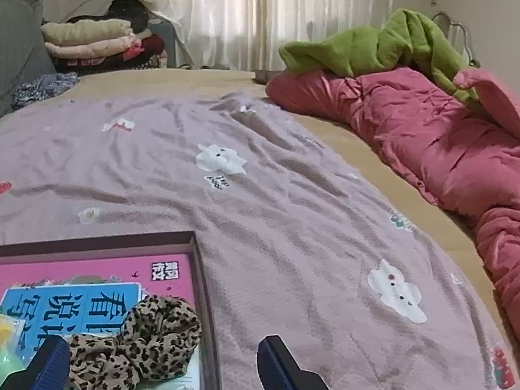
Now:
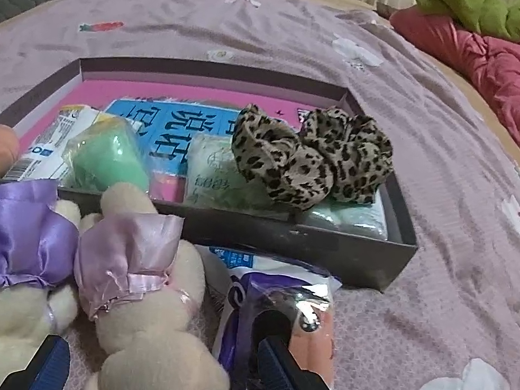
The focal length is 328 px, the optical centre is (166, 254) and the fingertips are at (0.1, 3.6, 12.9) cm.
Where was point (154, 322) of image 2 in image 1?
out of view
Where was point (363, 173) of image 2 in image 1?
[162, 363]
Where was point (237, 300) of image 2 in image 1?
out of view
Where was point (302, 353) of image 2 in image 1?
out of view
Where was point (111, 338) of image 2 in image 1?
out of view
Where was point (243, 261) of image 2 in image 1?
out of view
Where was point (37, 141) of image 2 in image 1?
out of view
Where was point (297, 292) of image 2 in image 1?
out of view
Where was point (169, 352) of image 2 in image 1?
out of view
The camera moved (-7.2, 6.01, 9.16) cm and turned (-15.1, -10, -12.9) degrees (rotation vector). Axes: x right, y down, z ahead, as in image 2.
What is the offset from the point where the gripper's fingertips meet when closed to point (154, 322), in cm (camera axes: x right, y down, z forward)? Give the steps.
Same point in image 1: out of view, so can't triangulate
Depth by eye: about 12.7 cm
Right of the camera = (x - centre x) * depth / focal length = (154 - 166) * 12.7 / 328 = -0.5 cm
Down from the camera = (y - centre y) * depth / focal length = (322 - 254) * 12.7 / 328 = 2.6 cm
From the fingertips = (right, down, depth) - fingertips = (-0.5, 2.6, 12.7) - (0.1, 3.6, 12.9) = (-0.6, -1.0, -0.2) cm
If I closed now, would that point be between the fingertips? yes
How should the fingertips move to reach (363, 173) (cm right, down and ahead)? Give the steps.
Same point in image 1: (162, 363)
Lens distortion: too large to triangulate
Depth by eye: about 14.0 cm
Right of the camera: about 9.9 cm
Down from the camera: about -4.1 cm
From the fingertips = (right, down, depth) - fingertips = (9.9, -4.1, 14.0) - (0.1, 3.6, 12.9) = (9.8, -7.7, 1.1) cm
If I closed now, would that point be between the fingertips? no
